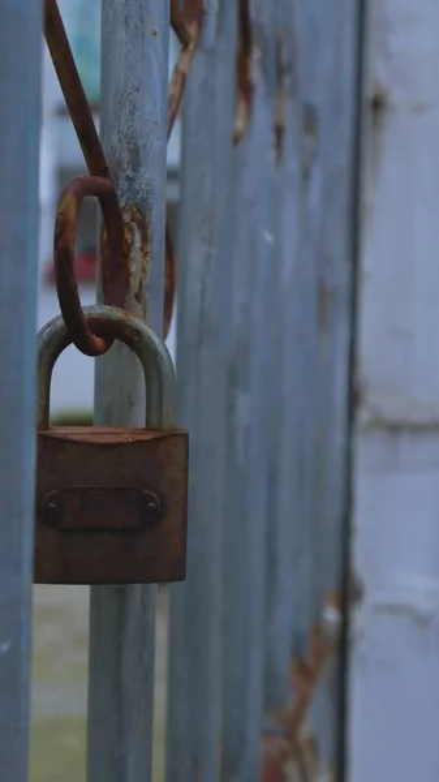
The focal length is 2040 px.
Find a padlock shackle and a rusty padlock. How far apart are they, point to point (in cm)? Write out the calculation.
Padlock shackle: pixel (129, 338), depth ≈ 67.9 cm
Rusty padlock: pixel (112, 476), depth ≈ 66.2 cm
Offset across the image ≈ 4.5 cm
Depth offset = 67.9 − 66.2 = 1.7 cm
Straight-line distance = √(offset across the image² + depth offset²) = √(4.5² + 1.7²) = 4.8 cm
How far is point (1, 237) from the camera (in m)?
0.592
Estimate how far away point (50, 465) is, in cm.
66.3
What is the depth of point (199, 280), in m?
0.903
